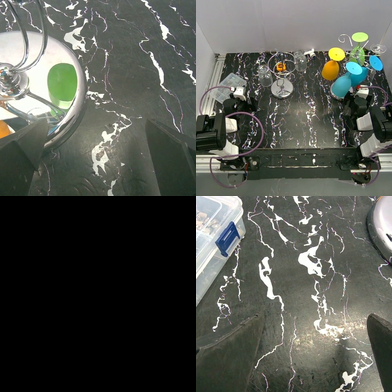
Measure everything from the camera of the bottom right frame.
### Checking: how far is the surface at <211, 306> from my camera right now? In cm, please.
18.7

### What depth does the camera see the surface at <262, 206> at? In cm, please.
23.9

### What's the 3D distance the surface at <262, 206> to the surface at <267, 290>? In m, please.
0.120

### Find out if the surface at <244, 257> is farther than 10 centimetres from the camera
Yes

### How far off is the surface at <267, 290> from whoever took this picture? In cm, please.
19.4

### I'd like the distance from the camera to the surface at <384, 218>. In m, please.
0.210

